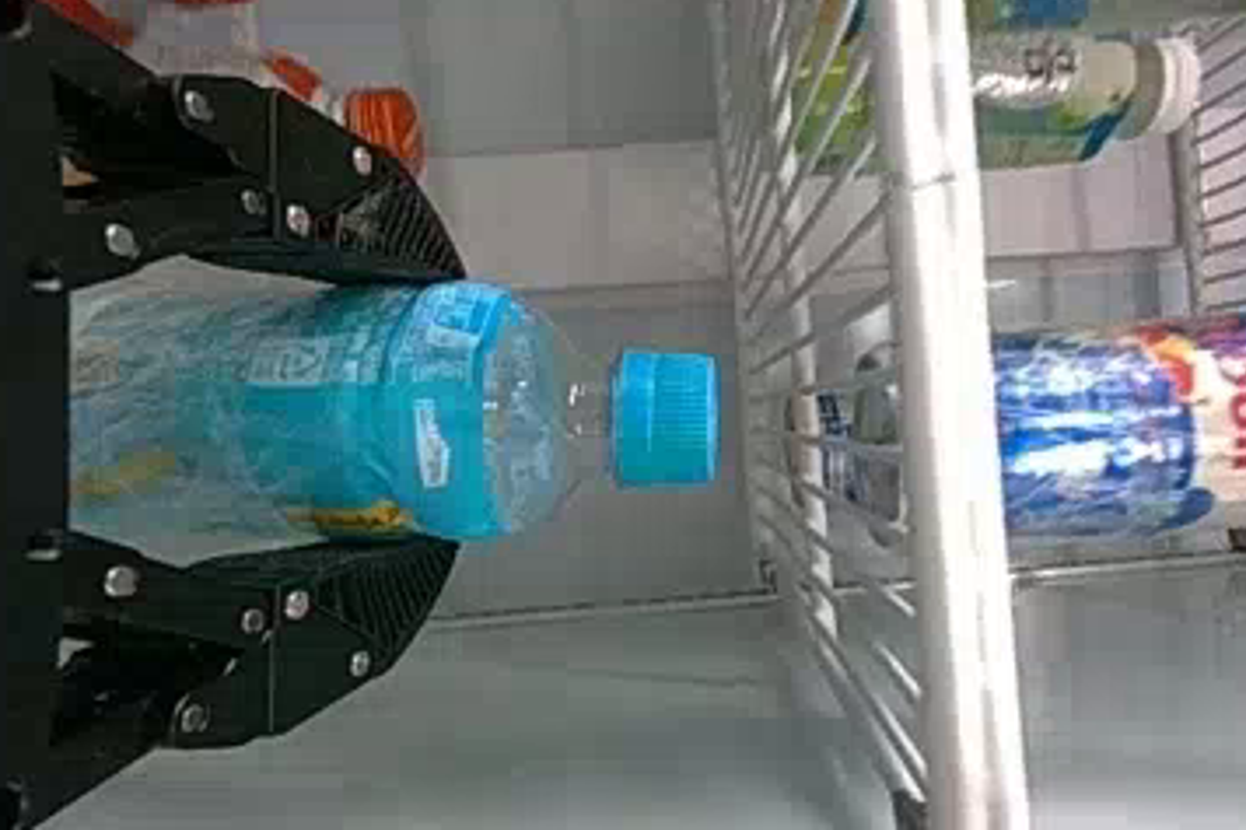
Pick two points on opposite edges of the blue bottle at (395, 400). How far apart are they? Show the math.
Actual size ~ 5.3 cm
Opposite edges: (395, 288), (395, 534)
Size in pixels = 534 - 288 = 246 px
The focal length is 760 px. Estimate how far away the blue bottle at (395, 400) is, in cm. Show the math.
Distance from the camera = focal length * actual size / size in pixels = 760 * 5.3 / 246 = 16.4 cm
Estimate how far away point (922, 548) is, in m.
0.12
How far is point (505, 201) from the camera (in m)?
0.46
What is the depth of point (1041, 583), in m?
0.43
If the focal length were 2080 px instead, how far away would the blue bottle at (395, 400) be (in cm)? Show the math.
Distance from the camera = focal length * actual size / size in pixels = 2080 * 5.3 / 246 = 44.8 cm
